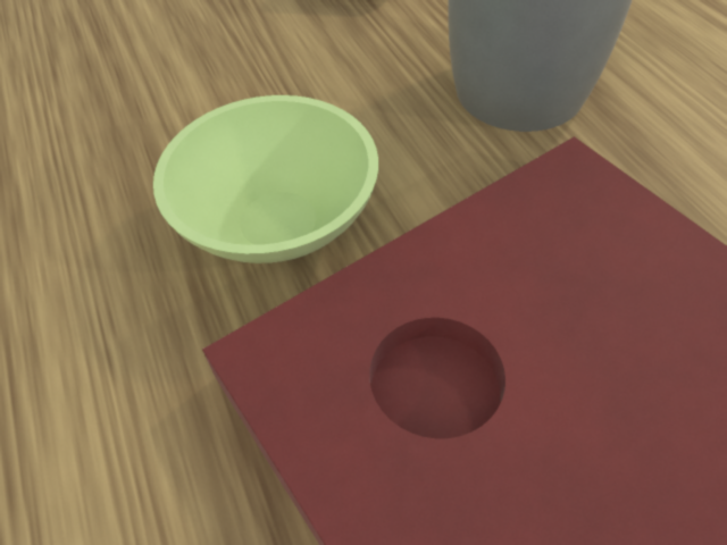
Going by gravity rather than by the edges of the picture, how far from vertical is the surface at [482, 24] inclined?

2°

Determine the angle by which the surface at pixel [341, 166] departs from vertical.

38°

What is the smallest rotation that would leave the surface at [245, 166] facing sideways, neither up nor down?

43°

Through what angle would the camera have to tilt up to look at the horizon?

53°

